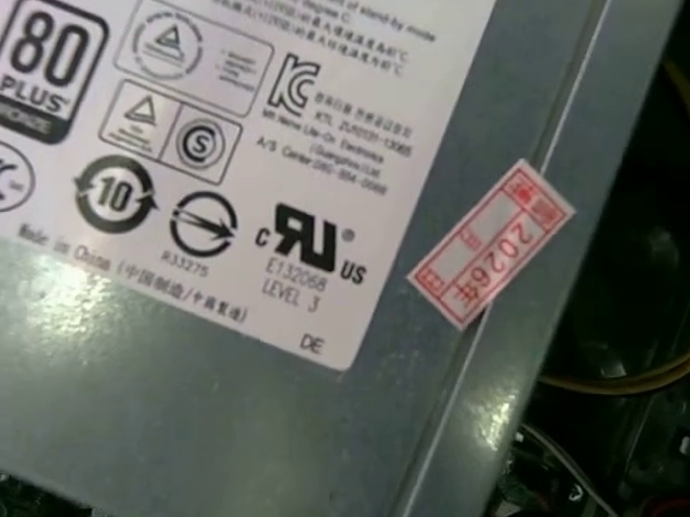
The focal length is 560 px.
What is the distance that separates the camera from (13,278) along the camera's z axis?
50mm

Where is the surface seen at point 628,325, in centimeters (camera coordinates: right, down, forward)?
(10.6, 2.5, 20.6)

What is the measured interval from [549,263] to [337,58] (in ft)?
0.09

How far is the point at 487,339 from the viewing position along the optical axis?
5.1cm

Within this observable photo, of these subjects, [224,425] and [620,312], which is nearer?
[224,425]

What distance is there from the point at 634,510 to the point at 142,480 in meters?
0.18

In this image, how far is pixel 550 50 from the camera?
2.00 inches

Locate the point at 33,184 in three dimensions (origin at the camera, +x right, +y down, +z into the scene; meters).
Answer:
(-0.028, -0.007, 0.050)

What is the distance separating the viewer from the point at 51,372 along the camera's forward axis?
0.164 feet

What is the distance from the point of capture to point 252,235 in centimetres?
5.0

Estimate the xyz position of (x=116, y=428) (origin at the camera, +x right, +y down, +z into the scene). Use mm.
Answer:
(-20, 15, 50)

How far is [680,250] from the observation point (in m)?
0.21

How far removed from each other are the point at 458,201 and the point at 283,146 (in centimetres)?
1.7

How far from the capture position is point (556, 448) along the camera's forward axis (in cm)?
18.9

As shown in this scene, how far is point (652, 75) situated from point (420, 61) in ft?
0.07

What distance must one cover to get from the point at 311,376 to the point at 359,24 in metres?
0.03

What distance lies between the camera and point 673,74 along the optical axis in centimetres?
11.2

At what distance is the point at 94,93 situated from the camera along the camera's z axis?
0.164ft

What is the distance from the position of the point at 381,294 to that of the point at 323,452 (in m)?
0.01

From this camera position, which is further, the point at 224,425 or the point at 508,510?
the point at 508,510
